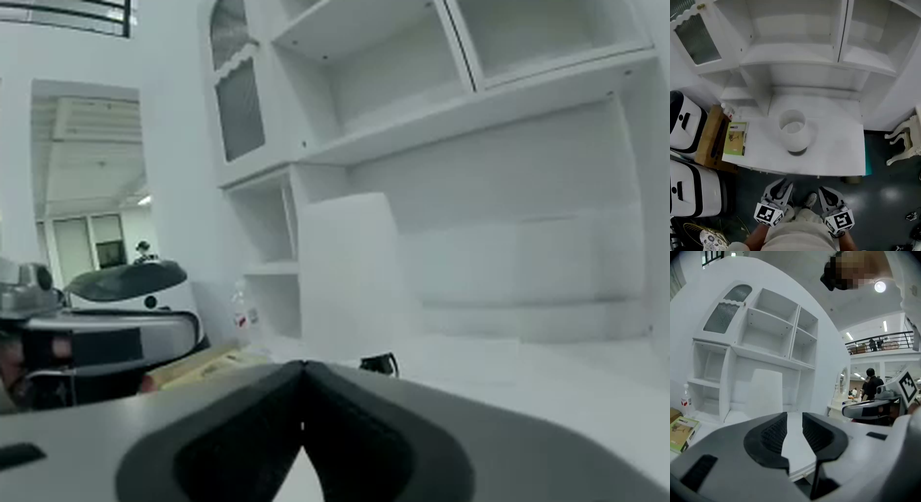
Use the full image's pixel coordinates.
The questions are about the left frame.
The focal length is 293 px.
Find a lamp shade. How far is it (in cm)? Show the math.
Location: (351, 277)
Opposite edges: (330, 203), (365, 354)
Size in pixels = sqrt((365 - 330)**2 + (354 - 203)**2) = 155 px
Actual size ~ 17.0 cm
Depth = focal length * actual size / size in pixels = 293 * 17.0 / 155 = 32.1 cm
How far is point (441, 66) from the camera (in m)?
0.64
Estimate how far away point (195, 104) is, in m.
1.42
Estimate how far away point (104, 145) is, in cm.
317.0
